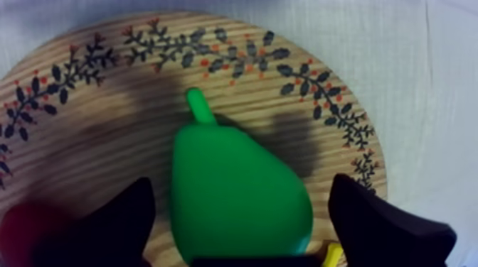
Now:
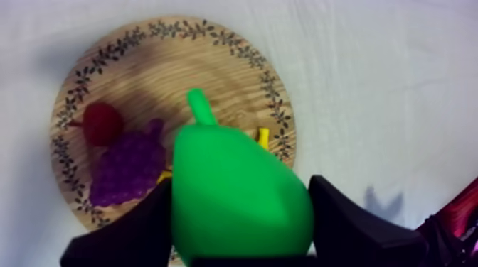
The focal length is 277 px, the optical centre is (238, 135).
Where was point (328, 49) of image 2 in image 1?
[447, 104]
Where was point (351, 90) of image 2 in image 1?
[453, 166]
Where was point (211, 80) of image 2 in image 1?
hidden
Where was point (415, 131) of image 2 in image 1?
out of view
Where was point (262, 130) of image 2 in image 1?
[333, 249]
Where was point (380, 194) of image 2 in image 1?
out of view
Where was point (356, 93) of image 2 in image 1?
[457, 169]
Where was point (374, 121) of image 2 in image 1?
[460, 202]
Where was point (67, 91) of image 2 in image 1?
out of view
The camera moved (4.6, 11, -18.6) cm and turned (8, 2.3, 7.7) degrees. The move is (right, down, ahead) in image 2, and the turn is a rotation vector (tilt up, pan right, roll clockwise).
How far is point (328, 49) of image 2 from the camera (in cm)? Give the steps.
In image 1: (447, 104)
Lens distortion: too large to triangulate
Depth by eye: about 40.2 cm
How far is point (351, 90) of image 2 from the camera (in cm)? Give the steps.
In image 1: (453, 166)
Lens distortion: too large to triangulate
Depth by eye: about 42.4 cm
